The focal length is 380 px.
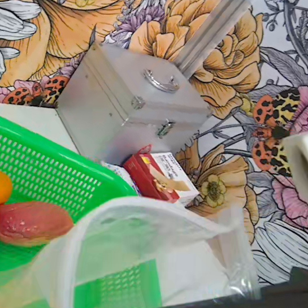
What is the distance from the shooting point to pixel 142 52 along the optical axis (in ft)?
2.64

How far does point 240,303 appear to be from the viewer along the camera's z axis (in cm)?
19.5

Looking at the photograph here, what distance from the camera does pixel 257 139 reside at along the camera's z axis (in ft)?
2.73

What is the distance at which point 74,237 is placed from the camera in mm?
106

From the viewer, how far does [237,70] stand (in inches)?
33.49

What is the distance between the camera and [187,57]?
0.89m

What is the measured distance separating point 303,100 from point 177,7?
11.28 inches

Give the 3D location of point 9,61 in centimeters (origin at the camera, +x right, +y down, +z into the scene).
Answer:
(-24.7, -14.8, 60.6)

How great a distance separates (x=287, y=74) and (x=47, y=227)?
1.787 ft

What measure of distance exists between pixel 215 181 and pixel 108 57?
367mm

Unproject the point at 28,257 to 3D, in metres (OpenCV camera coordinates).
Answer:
(-0.170, 0.128, 0.492)

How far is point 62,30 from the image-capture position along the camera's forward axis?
0.63m

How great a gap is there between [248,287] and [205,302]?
0.082 feet

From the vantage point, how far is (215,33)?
86.1 centimetres

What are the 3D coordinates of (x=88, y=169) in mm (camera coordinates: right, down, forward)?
(-98, 20, 545)

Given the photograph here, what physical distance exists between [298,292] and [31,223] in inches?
13.96

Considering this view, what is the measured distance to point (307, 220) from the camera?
0.78 meters
